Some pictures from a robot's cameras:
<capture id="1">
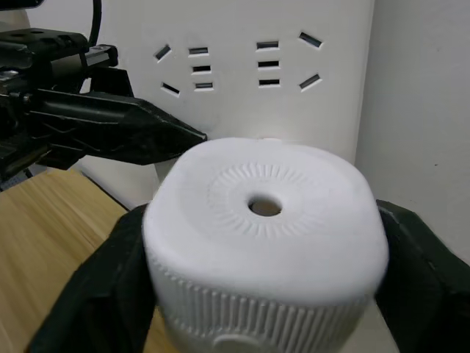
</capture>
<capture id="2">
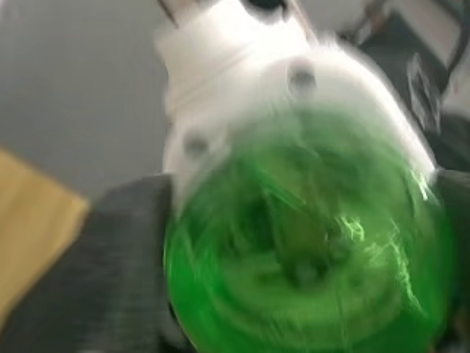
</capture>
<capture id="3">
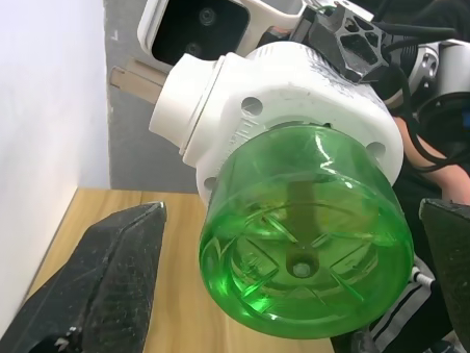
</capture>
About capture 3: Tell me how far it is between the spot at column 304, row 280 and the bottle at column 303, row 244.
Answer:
0.9 cm.
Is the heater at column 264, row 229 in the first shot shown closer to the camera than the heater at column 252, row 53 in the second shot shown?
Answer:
Yep.
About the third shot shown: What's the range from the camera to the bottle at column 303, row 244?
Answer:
8.6 cm.
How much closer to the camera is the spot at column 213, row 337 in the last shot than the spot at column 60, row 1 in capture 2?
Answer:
29.7 cm.
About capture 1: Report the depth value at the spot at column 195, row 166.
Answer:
8.4 cm.
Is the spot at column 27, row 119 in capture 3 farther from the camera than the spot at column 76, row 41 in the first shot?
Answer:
Yep.
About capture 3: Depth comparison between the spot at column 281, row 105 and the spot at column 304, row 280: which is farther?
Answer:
The spot at column 281, row 105.
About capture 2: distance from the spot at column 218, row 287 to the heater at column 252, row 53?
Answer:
9.2 cm.
